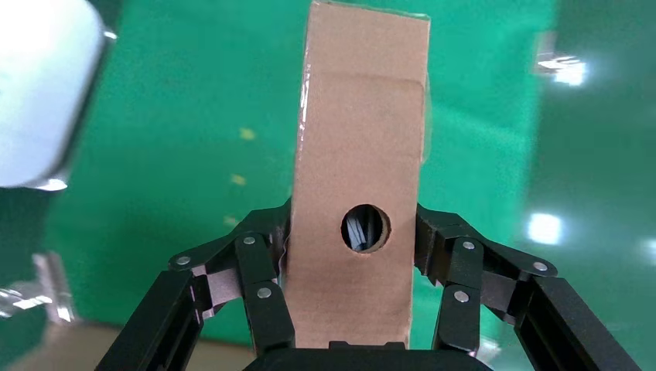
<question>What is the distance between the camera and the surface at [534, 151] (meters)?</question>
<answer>0.521</answer>
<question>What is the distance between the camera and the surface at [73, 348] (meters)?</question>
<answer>0.360</answer>
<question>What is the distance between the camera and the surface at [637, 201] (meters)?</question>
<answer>0.561</answer>
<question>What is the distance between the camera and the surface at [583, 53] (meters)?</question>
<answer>0.545</answer>
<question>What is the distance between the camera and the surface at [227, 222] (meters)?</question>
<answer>0.392</answer>
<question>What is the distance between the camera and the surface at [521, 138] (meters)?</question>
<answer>0.483</answer>
